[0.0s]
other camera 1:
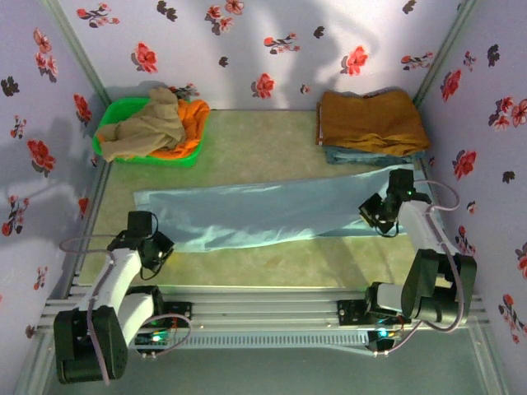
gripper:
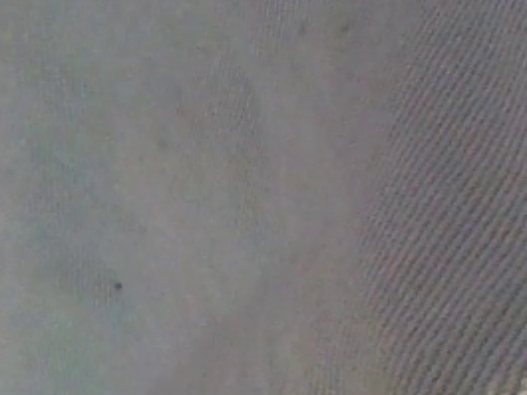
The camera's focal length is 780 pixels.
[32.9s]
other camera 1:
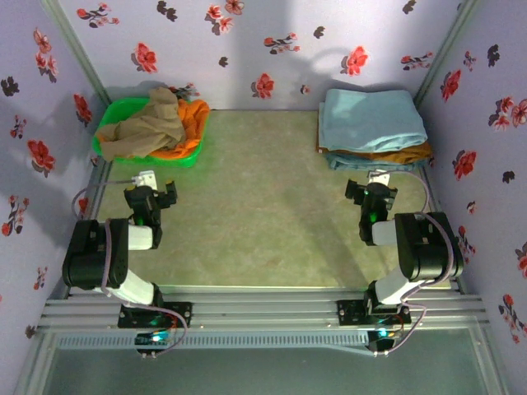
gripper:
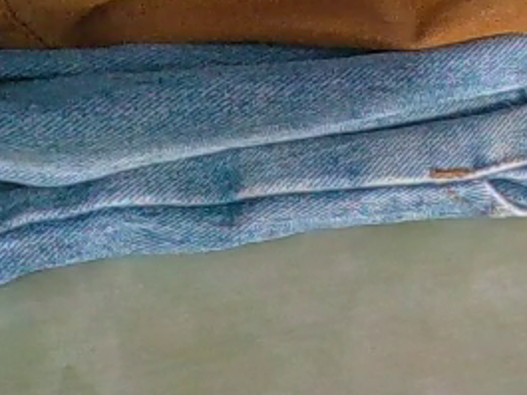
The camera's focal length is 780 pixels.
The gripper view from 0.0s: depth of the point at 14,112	18.8 cm
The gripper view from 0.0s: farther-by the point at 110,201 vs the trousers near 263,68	3.5 cm
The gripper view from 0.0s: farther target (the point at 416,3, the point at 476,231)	The point at 416,3
